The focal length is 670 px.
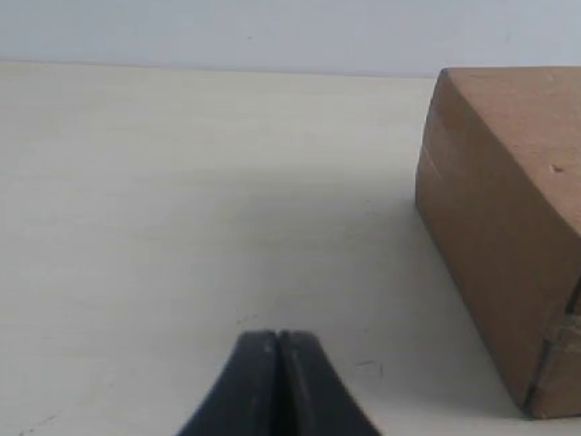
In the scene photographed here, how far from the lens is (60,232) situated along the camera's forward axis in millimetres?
435

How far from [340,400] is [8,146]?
19.41 inches

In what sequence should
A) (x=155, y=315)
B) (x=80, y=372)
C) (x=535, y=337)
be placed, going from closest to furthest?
(x=535, y=337) → (x=80, y=372) → (x=155, y=315)

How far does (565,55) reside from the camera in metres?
0.672

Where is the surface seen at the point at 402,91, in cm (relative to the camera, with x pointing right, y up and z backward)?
(10.8, 12.2, -64.5)

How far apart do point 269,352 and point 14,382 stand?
27.1 centimetres

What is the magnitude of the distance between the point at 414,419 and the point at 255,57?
0.431 meters

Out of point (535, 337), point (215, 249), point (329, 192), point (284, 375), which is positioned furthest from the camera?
point (329, 192)

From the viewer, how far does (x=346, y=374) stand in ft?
1.146

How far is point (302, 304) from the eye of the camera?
391 mm

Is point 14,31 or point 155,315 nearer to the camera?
point 155,315

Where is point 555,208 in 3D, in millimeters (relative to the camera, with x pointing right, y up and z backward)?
(117, 4, -298)

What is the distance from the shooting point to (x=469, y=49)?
66.5cm

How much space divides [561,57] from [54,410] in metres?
0.578

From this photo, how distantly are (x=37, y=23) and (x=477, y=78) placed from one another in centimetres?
42.9

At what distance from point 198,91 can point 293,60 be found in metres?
0.106

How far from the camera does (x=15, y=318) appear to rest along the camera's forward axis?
0.370 m

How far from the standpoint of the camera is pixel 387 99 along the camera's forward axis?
0.629 meters

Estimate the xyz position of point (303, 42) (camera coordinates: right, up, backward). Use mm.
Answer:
(13, 172, -653)

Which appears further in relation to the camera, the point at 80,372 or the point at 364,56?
the point at 364,56

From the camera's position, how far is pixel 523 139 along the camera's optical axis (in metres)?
0.351

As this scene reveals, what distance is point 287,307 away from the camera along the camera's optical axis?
38.8cm

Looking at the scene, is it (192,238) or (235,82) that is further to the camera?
(235,82)
